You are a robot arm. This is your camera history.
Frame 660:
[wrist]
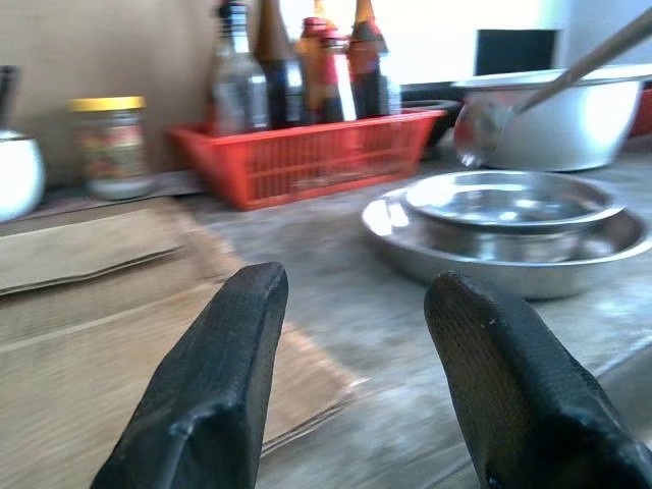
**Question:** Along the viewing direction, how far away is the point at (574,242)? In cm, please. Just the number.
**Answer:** 24.9

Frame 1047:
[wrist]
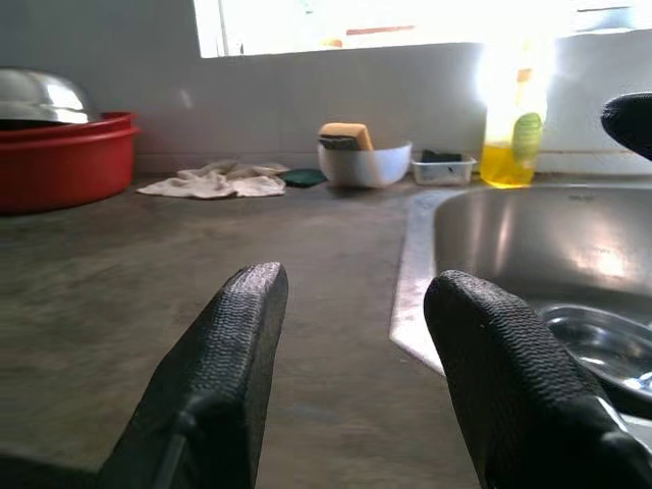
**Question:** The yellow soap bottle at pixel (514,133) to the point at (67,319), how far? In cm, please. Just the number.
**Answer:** 53.1

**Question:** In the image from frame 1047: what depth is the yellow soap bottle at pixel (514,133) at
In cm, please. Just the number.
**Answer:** 53.8

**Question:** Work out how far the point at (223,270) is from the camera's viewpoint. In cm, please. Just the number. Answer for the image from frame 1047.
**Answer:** 34.1

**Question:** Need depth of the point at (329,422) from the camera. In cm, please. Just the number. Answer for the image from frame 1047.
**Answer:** 17.8

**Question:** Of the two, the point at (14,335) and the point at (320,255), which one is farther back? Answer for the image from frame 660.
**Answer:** point at (320,255)

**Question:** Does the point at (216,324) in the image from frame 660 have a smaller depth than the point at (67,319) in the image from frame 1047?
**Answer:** yes

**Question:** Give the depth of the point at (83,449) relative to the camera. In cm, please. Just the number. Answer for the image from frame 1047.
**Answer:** 17.2

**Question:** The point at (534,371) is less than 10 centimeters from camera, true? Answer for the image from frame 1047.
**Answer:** yes

